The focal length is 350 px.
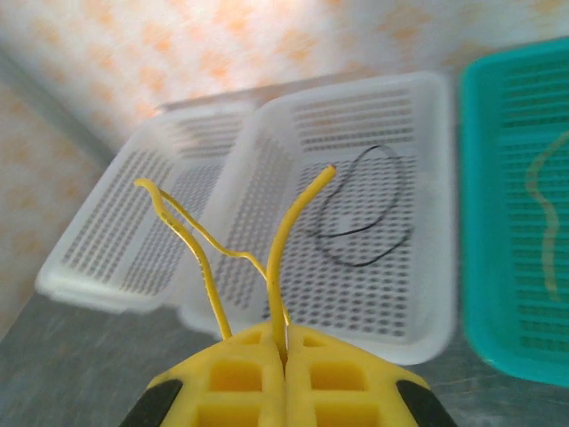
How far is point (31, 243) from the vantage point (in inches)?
28.20

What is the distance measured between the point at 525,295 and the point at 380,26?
1.123 feet

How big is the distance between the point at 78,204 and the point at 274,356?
875 mm

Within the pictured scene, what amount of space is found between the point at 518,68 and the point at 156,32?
0.493 meters

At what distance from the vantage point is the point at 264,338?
3.20 inches

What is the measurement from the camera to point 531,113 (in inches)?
16.51

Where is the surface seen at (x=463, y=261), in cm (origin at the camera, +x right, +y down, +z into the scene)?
(14.3, 4.2, 28.1)

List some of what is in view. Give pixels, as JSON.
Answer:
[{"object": "yellow cable", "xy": [283, 241]}]

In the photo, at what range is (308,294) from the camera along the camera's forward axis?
422 mm

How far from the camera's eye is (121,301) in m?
0.403

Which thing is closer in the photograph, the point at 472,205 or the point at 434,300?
the point at 434,300

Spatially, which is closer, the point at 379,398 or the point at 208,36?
the point at 379,398

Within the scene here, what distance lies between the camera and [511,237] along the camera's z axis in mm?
372

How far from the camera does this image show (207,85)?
58.5 centimetres

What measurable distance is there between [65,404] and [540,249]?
626mm

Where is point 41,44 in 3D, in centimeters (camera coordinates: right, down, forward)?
(-44.1, -29.8, 61.6)

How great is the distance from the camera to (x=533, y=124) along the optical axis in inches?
16.78

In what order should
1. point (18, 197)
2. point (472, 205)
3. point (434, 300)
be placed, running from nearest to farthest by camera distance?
1. point (434, 300)
2. point (472, 205)
3. point (18, 197)
